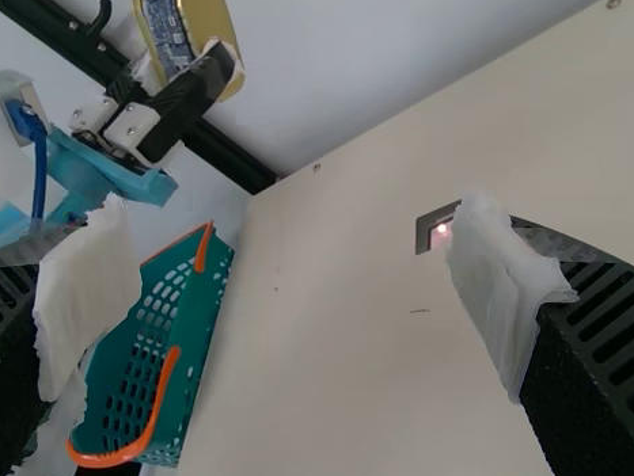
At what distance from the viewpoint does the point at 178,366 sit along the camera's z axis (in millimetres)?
743

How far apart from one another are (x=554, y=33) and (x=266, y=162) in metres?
0.508

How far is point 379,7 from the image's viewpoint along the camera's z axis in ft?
2.211

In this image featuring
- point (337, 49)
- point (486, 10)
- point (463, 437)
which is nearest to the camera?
point (463, 437)

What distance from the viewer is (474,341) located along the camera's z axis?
1.561 ft

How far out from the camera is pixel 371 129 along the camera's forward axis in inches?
30.33

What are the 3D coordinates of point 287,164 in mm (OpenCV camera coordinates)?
(-52, -128, 935)

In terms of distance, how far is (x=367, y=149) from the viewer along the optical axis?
0.750 meters

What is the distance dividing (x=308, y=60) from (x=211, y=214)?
425 millimetres

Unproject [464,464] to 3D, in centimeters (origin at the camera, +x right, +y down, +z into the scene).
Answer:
(11.9, 18.2, 42.5)

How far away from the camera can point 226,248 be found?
35.46 inches

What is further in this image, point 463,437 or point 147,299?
point 147,299

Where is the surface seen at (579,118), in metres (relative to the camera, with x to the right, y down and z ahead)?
(0.255, -0.116, 0.512)

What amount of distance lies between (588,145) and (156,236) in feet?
2.982

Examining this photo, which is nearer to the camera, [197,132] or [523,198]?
[523,198]

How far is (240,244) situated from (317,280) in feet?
0.780

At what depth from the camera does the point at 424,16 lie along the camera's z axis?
67.3 cm

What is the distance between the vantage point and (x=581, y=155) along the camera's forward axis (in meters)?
0.490

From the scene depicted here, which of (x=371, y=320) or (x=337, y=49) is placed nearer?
(x=371, y=320)

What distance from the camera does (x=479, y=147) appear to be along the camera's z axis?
59.2 centimetres

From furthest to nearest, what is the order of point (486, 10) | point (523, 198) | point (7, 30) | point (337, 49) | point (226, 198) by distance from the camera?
point (226, 198) → point (7, 30) → point (337, 49) → point (486, 10) → point (523, 198)

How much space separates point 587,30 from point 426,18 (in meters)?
0.196

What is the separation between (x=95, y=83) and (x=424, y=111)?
0.525 meters
